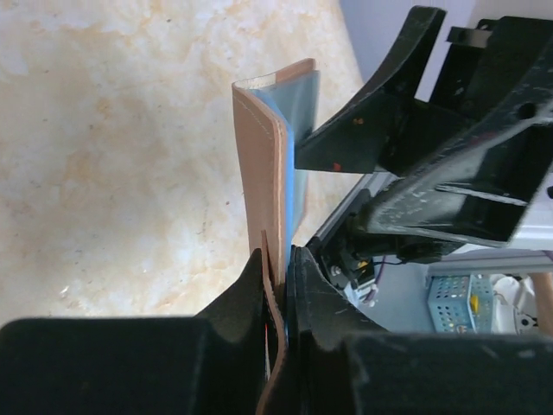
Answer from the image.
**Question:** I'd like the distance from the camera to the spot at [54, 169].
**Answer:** 0.227 metres from the camera.

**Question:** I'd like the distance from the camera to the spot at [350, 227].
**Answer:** 0.508 metres from the camera.

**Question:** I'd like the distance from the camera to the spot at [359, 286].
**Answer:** 0.521 metres from the camera.

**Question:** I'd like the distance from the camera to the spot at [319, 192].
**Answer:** 0.488 metres from the camera.

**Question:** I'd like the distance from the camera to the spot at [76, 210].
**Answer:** 0.235 metres from the camera.

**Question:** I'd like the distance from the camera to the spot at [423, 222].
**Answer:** 0.169 metres from the camera.

